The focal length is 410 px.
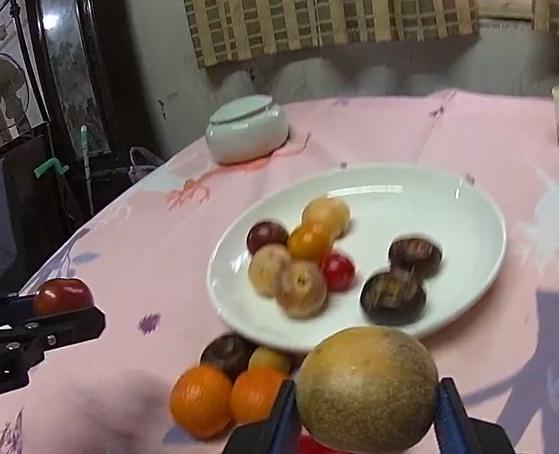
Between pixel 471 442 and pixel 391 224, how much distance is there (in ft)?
1.05

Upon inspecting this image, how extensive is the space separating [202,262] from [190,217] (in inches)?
4.61

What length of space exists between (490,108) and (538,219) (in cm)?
33.4

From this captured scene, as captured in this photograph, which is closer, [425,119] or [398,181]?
[398,181]

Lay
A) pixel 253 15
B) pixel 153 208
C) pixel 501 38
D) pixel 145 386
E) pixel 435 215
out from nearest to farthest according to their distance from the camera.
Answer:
1. pixel 145 386
2. pixel 435 215
3. pixel 153 208
4. pixel 501 38
5. pixel 253 15

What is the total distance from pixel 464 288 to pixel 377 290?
0.07 metres

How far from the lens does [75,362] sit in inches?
13.78

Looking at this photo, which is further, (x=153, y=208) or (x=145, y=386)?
(x=153, y=208)

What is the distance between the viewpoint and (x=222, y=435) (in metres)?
0.24

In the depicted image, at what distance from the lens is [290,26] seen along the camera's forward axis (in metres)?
1.19

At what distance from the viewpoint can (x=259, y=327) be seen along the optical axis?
307 mm

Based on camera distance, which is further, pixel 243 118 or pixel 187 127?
pixel 187 127

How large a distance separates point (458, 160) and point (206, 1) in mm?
1151

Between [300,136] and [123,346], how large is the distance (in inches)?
17.36

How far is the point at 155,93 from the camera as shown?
5.367ft

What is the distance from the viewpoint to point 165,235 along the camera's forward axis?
507mm

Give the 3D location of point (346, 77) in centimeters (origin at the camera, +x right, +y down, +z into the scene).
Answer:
(19.1, -48.1, 122.6)

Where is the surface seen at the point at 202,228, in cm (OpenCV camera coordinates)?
(-9.4, 0.0, 49.2)

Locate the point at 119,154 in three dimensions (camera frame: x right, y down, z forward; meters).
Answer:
(-0.666, -0.310, 1.565)

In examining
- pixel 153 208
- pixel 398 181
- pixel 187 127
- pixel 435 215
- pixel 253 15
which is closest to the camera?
pixel 435 215

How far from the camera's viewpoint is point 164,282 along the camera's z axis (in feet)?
1.38

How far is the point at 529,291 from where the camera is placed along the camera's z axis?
0.866 feet

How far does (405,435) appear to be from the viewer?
9.0 centimetres
